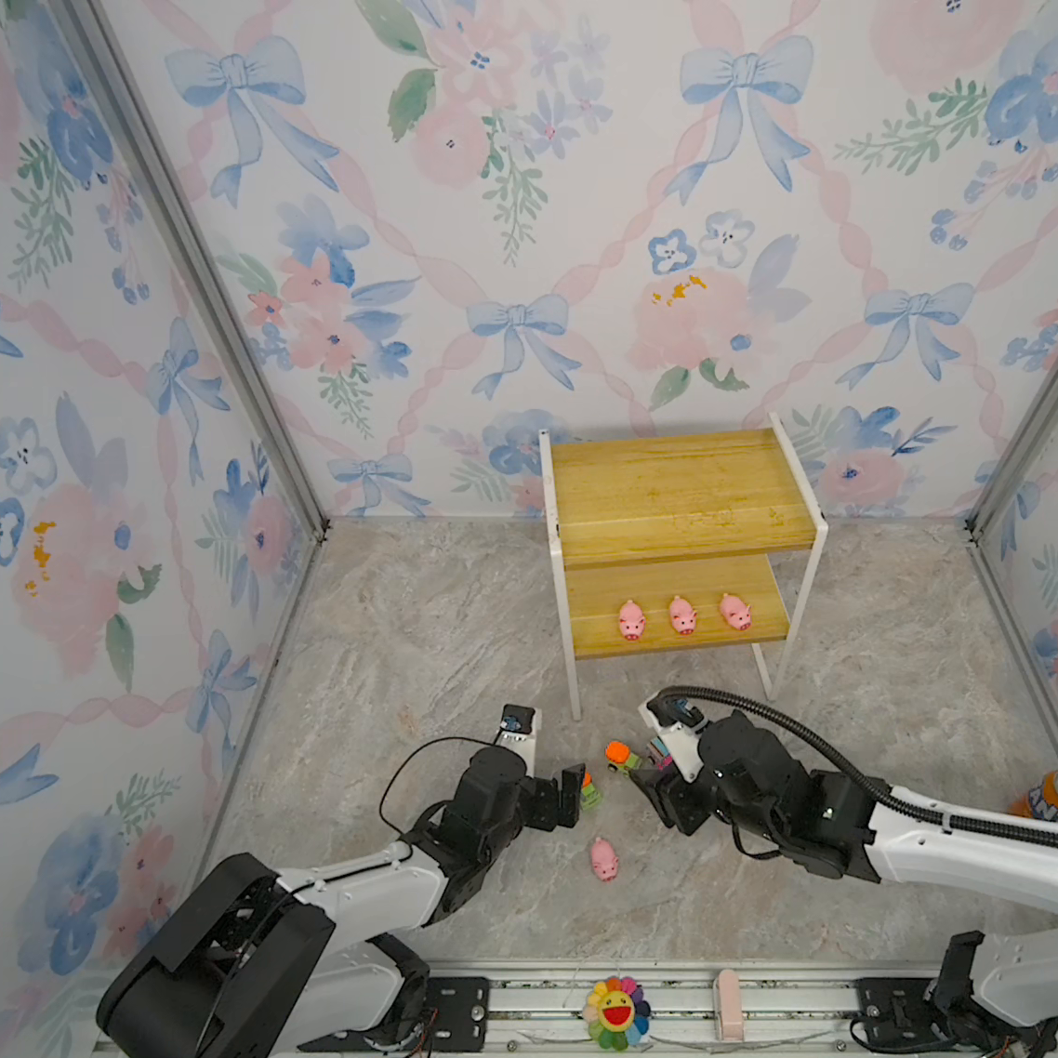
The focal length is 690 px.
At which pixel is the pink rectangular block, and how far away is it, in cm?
(730, 981), 75.3 cm
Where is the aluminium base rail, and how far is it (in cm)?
(390, 1044), 67.5 cm
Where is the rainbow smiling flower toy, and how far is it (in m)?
(617, 1012), 0.756 m
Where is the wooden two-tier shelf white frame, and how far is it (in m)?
(652, 522), 0.768 m
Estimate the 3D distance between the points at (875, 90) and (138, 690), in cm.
106.0
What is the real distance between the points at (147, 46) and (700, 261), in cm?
64.8
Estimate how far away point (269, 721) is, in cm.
99.0
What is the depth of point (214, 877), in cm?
46.9
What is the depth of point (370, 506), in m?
1.242
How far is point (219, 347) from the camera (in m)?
0.956
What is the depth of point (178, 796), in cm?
86.8
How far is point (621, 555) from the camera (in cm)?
73.6
